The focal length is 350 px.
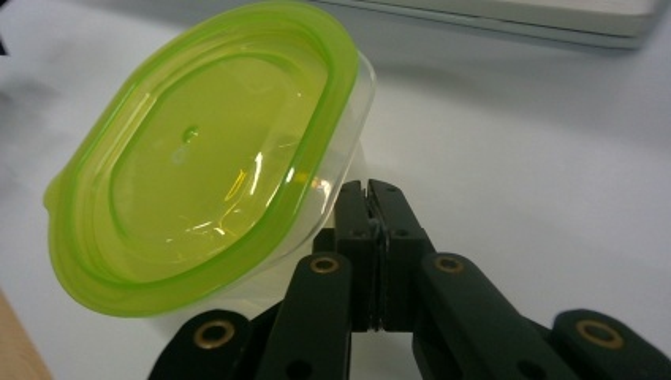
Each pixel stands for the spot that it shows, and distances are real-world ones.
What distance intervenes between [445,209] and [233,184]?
96mm

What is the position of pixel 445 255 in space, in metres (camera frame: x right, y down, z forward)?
(0.024, 0.014, 0.073)

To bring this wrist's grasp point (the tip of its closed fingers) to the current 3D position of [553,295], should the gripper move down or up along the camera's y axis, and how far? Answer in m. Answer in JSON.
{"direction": "down", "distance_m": 0.029}

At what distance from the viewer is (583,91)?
139mm

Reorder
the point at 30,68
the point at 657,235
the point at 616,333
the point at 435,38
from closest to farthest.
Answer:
1. the point at 616,333
2. the point at 657,235
3. the point at 435,38
4. the point at 30,68

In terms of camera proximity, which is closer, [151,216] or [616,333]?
[616,333]

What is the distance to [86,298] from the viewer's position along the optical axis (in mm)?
142

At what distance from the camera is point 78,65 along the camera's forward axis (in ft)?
0.898

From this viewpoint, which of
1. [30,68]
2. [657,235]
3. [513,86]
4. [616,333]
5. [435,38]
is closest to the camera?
[616,333]

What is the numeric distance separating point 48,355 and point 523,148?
237 mm

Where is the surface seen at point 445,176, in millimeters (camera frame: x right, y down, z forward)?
(46, -5, 142)

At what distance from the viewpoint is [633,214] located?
11.6cm

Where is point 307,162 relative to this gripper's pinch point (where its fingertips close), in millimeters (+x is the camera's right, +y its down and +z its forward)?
(-20, -18, 27)

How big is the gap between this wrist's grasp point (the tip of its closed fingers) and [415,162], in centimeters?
4.8

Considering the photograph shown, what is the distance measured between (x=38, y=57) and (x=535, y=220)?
397 millimetres

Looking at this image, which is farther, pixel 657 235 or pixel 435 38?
pixel 435 38

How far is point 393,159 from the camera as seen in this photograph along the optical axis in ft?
0.500

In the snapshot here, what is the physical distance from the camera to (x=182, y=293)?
12.6cm

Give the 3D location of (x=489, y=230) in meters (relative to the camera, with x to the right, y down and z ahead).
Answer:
(0.058, 0.015, 0.128)

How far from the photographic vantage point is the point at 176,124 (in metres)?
0.186

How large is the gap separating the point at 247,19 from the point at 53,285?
178 millimetres

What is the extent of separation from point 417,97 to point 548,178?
0.066 metres

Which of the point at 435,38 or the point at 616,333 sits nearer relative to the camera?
the point at 616,333

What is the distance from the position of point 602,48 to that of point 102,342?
258mm

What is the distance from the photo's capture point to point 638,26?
132 mm

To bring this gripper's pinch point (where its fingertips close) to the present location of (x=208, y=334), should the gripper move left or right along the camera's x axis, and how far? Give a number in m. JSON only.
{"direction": "left", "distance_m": 0.030}

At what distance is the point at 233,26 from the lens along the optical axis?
0.189m
